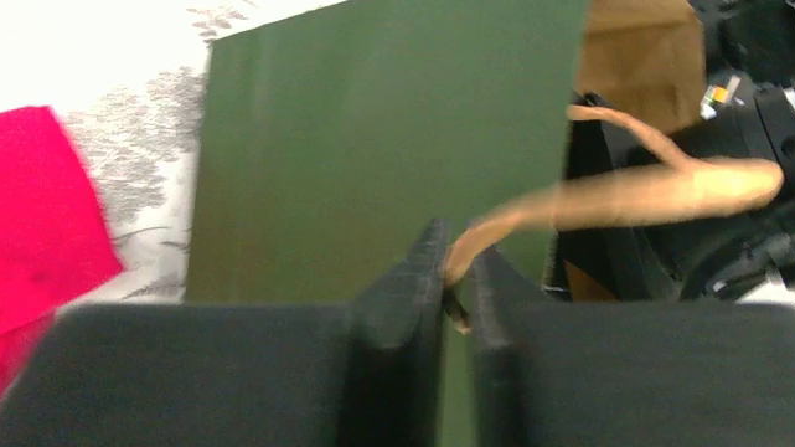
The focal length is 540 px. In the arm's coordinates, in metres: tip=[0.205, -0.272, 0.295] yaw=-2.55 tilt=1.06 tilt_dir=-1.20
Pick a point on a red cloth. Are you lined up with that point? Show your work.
Red cloth: at (27, 255)
Where the gripper would land if it went straight down: (329, 226)
Error right in the picture ≈ -0.184 m
Error up in the picture ≈ -0.019 m
Picture right, in the arm's axes = (cos(yaw), sin(yaw)) = (cos(-2.55), sin(-2.55)) = (-0.830, -0.558)
Picture up, in the arm's axes = (-sin(yaw), cos(yaw)) = (0.558, -0.830)
Move = error right * picture right + error up * picture up = -0.184 * (-0.830, -0.558) + (-0.019) * (0.558, -0.830) = (0.142, 0.118) m
New position = tip + move = (0.205, -0.272) + (0.142, 0.118) = (0.347, -0.154) m
Distance to move = sqrt(0.142^2 + 0.118^2) = 0.185 m
Lined up (within 0.02 m)? 0.185 >= 0.02, so no
